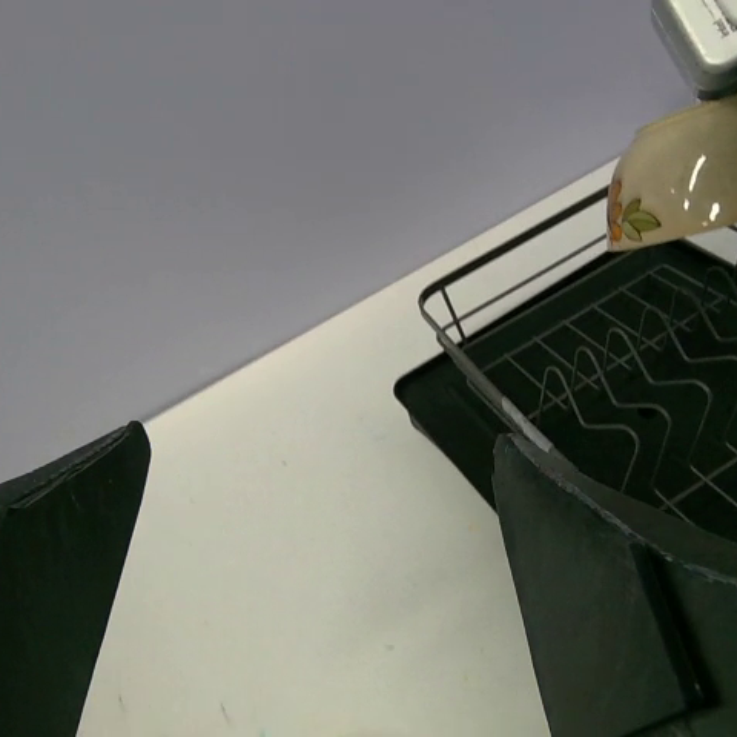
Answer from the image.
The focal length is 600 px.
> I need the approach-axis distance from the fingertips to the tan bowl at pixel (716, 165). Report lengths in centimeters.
Roughly 18.7 cm ahead of the tips.
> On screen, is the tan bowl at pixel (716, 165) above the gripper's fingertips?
Yes.
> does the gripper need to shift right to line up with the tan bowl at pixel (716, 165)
yes
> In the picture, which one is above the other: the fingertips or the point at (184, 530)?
In the picture, the fingertips are above the point at (184, 530).
